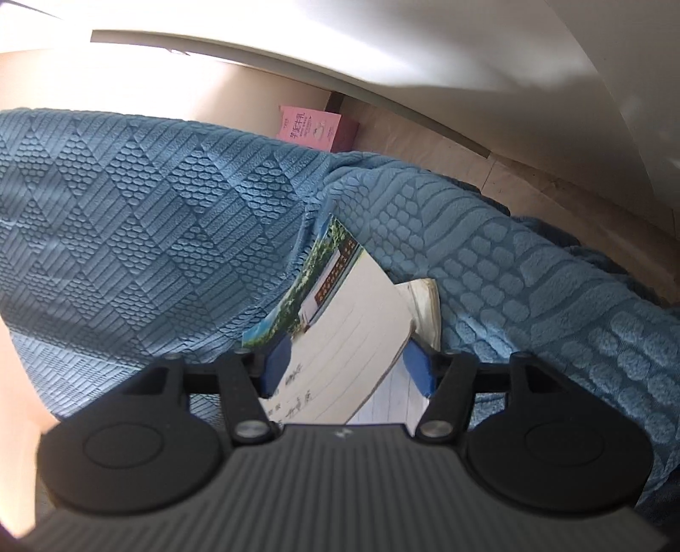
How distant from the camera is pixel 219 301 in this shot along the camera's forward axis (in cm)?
33.7

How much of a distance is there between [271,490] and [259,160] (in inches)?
11.39

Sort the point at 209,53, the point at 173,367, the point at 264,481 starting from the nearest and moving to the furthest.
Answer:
the point at 264,481, the point at 173,367, the point at 209,53

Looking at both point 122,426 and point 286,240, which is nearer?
point 122,426

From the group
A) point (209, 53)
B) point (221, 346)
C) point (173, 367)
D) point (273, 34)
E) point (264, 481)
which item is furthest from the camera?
point (221, 346)

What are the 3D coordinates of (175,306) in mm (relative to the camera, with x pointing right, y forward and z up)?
(-192, 322, -45)

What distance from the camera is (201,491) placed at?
0.124 ft

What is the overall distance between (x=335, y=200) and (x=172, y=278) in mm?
196

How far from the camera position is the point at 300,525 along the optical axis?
3.4cm

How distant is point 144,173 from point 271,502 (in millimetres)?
303

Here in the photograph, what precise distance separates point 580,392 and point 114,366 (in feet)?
1.56

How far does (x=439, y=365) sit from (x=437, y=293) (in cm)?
6.3

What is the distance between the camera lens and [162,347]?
1.090 ft

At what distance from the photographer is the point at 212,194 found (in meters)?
0.29

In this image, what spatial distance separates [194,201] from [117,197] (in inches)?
3.32

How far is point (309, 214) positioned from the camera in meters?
0.31

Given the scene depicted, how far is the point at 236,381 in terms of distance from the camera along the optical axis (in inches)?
2.90

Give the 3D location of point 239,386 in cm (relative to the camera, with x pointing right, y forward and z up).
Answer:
(-2.6, 7.1, -3.0)

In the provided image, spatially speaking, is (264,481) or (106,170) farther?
(106,170)

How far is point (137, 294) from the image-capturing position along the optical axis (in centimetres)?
29.7

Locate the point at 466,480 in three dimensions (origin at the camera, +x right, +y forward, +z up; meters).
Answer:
(0.021, 0.041, -0.036)

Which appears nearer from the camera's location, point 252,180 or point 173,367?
point 173,367

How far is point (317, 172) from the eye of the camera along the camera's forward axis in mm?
298
